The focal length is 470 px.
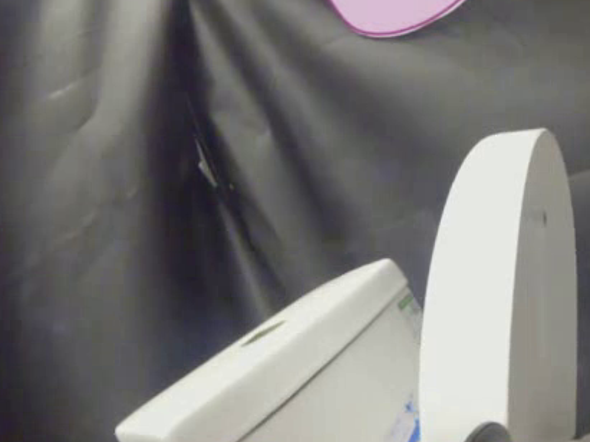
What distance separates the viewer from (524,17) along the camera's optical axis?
1.861 feet

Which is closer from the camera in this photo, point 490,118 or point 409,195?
point 490,118

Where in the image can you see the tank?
(280, 392)

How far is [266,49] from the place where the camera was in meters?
0.807

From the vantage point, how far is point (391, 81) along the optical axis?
715 mm

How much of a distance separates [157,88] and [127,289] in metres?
0.367

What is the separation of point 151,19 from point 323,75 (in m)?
0.356

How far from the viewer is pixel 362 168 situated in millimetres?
774

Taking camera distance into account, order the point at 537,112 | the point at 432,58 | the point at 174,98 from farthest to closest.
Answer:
the point at 174,98
the point at 432,58
the point at 537,112

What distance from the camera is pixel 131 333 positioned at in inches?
25.83

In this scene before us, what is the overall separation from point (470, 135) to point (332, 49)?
11.74 inches

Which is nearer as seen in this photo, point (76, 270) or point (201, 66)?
point (76, 270)

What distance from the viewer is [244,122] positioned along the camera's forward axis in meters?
0.812

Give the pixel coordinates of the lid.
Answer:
(500, 299)

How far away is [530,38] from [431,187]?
30.5cm

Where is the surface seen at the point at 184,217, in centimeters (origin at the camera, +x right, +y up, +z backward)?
(-18.3, 1.1, -76.2)

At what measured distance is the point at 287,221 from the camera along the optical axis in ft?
2.641

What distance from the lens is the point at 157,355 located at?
66.2cm

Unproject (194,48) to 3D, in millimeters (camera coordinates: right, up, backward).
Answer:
(-212, 362, -818)
